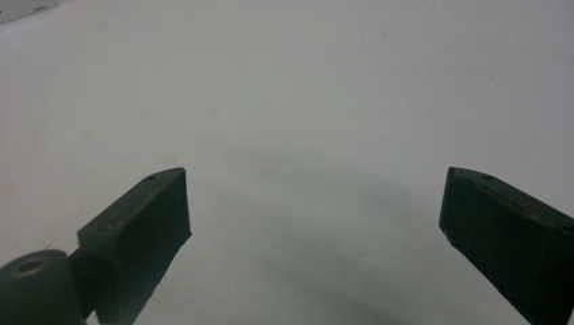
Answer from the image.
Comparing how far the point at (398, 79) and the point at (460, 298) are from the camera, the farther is the point at (398, 79).
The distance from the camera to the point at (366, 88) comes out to 19.0 cm.
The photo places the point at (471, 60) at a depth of 19.8 cm.
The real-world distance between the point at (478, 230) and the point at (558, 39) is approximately 20.8 cm.
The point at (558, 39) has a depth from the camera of 20.2 cm.
